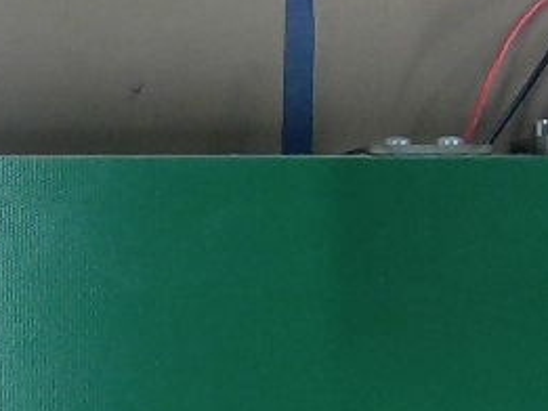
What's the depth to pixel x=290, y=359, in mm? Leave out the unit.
269
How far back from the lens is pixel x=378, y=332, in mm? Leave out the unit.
270
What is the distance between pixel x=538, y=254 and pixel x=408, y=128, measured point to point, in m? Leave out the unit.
0.083
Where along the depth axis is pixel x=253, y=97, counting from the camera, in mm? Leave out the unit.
337
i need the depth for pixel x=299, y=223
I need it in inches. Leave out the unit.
10.6
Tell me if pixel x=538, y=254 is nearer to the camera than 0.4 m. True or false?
true
